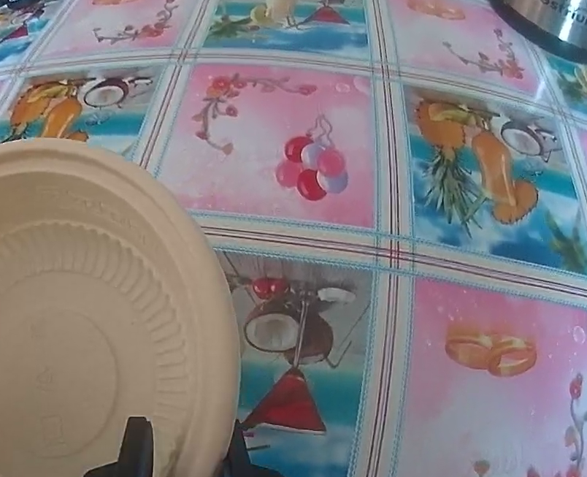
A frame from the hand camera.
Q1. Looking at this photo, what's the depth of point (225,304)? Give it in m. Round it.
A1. 0.10 m

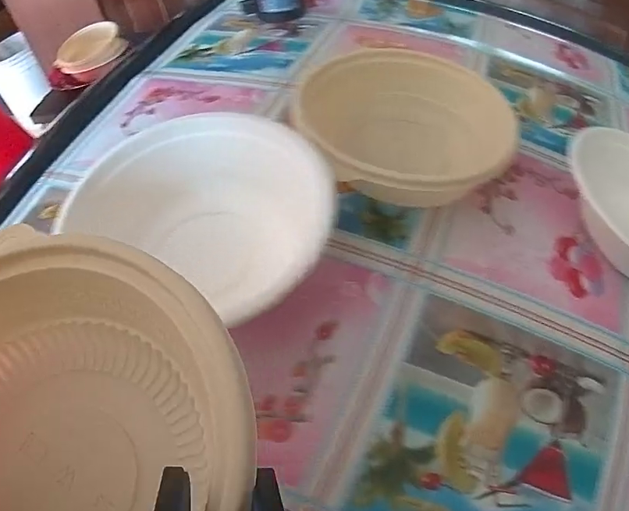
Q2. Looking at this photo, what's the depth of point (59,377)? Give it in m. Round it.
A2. 0.14 m

